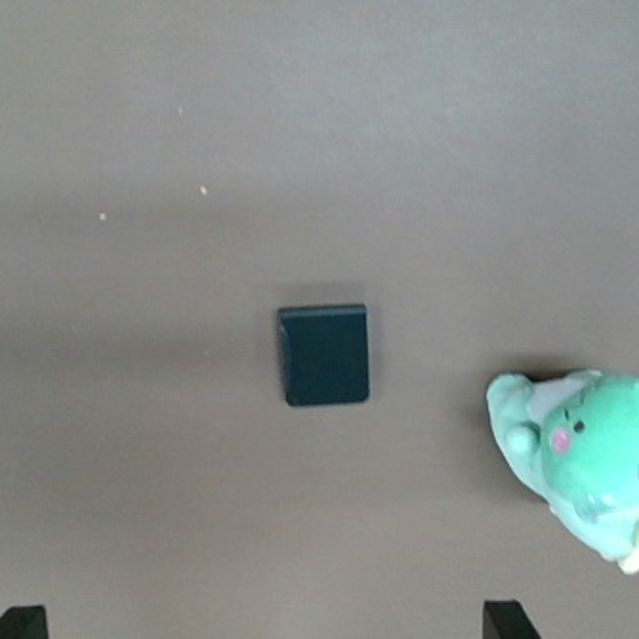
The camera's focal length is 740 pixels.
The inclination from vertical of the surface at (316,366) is 89 degrees.
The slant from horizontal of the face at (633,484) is 20 degrees.
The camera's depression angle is 76 degrees.
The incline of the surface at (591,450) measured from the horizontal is 50 degrees.
